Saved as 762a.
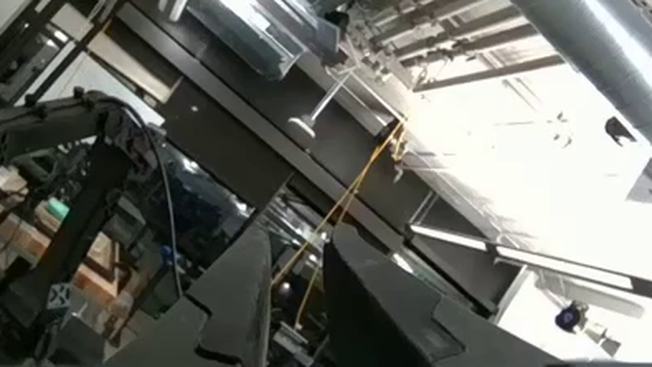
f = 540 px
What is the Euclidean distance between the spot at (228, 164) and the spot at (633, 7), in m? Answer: about 3.21 metres
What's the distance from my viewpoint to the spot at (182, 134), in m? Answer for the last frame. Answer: about 4.49 metres
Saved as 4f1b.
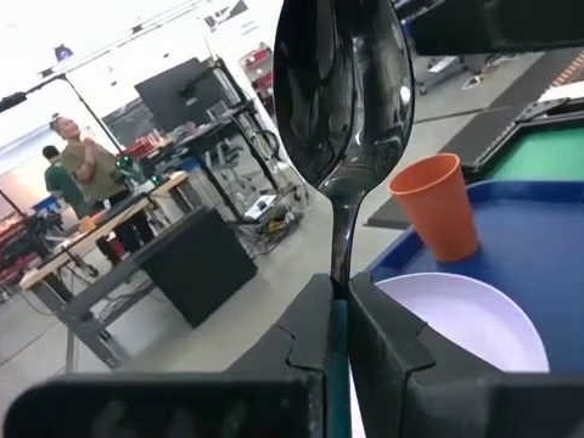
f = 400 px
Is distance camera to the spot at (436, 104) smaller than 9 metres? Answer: yes
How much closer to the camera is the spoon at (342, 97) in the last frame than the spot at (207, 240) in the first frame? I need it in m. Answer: 4.37 metres
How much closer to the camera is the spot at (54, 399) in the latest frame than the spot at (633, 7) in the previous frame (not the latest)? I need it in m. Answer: 2.13 metres
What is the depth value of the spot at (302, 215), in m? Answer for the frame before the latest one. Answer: about 4.80 metres
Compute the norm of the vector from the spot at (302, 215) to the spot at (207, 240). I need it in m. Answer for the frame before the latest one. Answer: about 0.88 metres
